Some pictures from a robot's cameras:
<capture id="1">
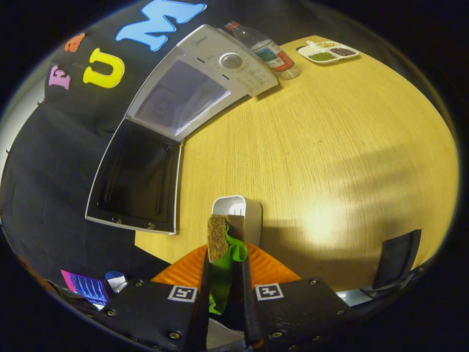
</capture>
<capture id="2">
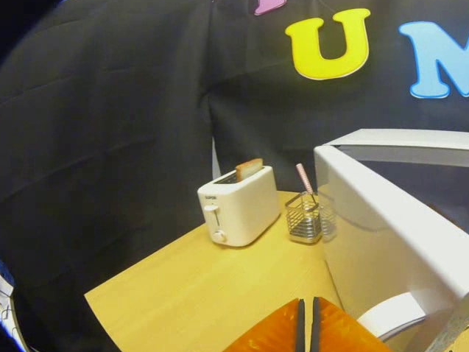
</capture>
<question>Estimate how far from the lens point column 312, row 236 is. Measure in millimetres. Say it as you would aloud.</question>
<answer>four hundred eighty-three millimetres</answer>
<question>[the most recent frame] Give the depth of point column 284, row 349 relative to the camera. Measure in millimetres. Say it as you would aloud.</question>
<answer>seventy-five millimetres</answer>
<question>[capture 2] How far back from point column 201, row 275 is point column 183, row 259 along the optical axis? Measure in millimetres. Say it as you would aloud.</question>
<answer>seventy-eight millimetres</answer>
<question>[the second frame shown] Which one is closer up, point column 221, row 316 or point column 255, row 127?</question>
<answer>point column 221, row 316</answer>
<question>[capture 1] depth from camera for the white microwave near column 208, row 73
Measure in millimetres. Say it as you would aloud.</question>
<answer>two hundred sixty-one millimetres</answer>
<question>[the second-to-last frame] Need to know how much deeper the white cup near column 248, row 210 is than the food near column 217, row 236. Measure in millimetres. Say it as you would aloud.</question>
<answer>seventy-seven millimetres</answer>
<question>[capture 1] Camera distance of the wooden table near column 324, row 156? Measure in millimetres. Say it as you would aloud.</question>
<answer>one hundred ninety-seven millimetres</answer>
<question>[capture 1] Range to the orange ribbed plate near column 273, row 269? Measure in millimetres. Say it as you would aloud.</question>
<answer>ninety millimetres</answer>
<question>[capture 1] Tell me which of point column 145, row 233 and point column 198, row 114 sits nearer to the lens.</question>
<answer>point column 198, row 114</answer>
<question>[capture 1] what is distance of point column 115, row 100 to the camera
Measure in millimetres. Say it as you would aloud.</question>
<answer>six hundred thirty-six millimetres</answer>
